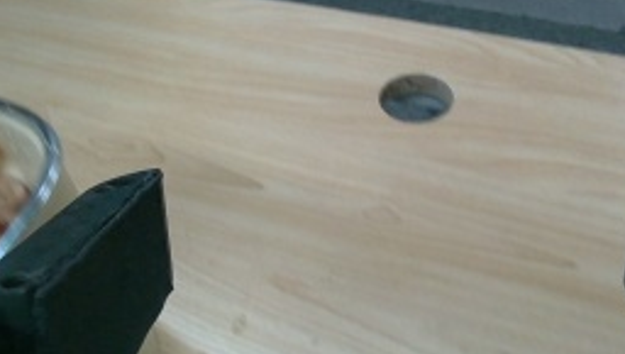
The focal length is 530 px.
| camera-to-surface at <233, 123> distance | 35.7 cm |
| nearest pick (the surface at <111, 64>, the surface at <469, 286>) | the surface at <469, 286> |
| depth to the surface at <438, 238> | 28.0 cm |
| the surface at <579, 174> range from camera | 29.5 cm |
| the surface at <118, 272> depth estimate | 7.8 cm |
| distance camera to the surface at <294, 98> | 36.6 cm |
